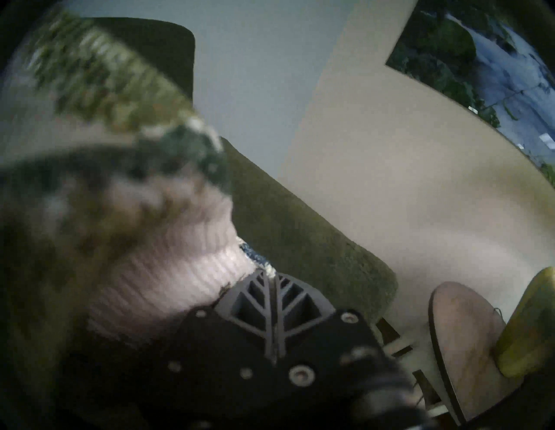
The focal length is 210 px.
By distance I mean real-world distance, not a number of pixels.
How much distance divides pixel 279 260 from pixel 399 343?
3.216ft

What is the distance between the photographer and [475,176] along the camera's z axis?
0.783m

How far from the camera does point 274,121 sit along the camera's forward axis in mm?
1211

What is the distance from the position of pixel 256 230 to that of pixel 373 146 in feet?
3.419

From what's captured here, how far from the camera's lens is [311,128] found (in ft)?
4.304

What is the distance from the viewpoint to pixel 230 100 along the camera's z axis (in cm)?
94.4

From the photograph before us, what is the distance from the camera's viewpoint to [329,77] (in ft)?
3.780

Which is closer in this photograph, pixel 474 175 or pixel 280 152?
pixel 474 175

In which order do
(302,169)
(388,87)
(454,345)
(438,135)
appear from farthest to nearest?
(302,169)
(388,87)
(438,135)
(454,345)

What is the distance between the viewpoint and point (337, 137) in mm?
1208

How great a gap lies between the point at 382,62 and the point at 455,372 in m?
1.281

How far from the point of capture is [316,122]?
1.279m

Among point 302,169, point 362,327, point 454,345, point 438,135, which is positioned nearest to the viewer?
point 362,327

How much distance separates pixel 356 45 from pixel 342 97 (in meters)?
0.291

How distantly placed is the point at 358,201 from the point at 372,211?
0.317 ft

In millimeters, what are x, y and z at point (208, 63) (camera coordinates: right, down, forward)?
(-274, -609, 763)

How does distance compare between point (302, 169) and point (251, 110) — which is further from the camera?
point (302, 169)

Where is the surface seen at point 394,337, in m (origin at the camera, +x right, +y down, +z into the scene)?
(0.699, 0.725, 1.149)

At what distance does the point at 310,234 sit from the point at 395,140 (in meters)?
0.993

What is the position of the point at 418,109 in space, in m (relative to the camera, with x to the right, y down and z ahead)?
(0.666, -0.499, 0.888)

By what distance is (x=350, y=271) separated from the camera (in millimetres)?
248

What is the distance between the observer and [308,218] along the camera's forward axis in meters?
0.291

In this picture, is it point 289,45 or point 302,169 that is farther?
point 302,169
